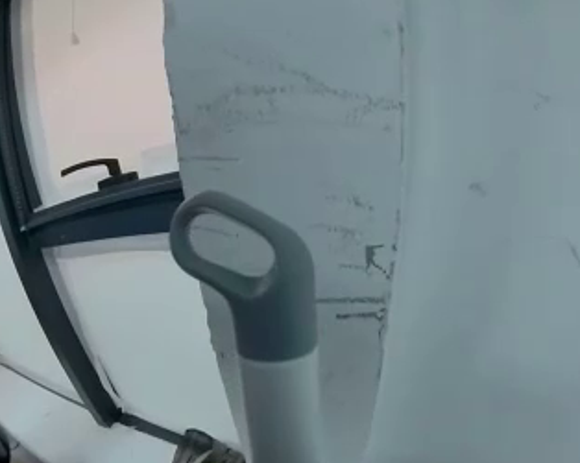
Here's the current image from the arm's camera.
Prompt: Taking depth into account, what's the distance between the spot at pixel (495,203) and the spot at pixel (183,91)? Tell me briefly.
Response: roughly 16 cm

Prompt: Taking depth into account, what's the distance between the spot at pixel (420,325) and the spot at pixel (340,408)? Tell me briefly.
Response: roughly 7 cm

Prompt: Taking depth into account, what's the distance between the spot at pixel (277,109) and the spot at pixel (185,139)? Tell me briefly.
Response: roughly 5 cm

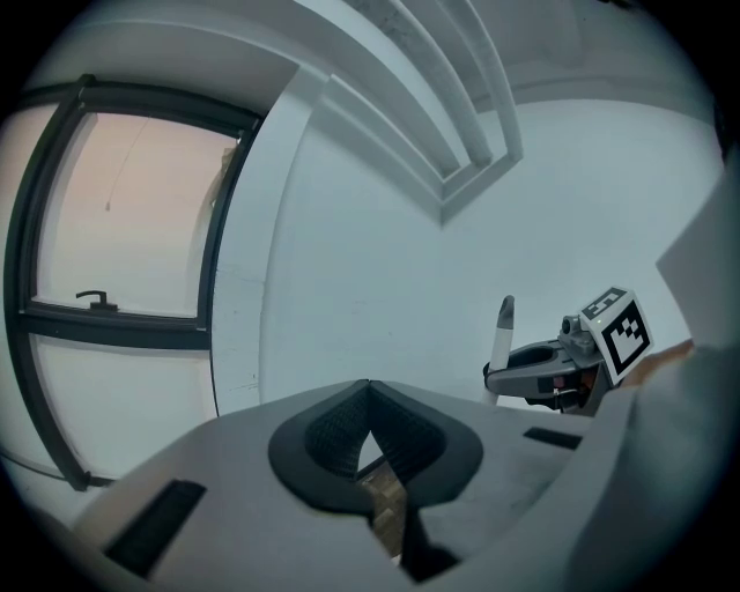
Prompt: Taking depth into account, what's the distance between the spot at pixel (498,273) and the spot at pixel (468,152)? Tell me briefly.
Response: roughly 74 cm

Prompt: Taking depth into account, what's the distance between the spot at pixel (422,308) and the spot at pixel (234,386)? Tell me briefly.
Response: roughly 89 cm

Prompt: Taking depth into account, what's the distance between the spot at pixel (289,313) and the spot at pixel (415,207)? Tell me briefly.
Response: roughly 77 cm

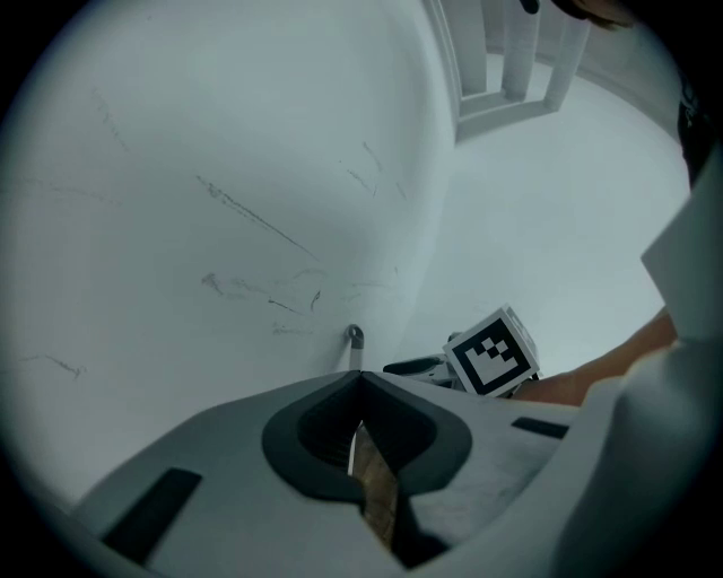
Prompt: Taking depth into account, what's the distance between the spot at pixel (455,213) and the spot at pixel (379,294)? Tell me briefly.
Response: roughly 58 cm

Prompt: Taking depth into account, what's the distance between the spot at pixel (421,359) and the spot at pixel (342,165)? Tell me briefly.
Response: roughly 25 cm

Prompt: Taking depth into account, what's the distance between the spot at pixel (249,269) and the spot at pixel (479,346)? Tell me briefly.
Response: roughly 19 cm

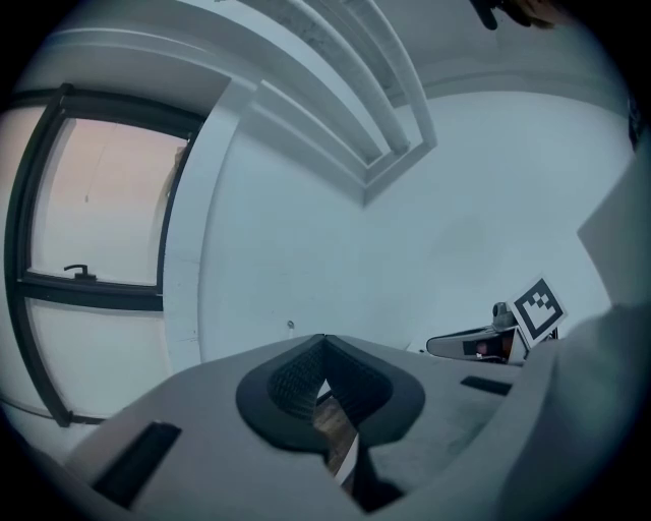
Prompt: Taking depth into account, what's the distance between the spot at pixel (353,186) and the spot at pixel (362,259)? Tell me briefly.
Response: roughly 52 cm

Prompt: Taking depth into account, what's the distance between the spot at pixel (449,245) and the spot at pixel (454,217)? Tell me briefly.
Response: roughly 17 cm

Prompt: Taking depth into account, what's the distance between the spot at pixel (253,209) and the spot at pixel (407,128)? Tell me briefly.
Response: roughly 127 cm

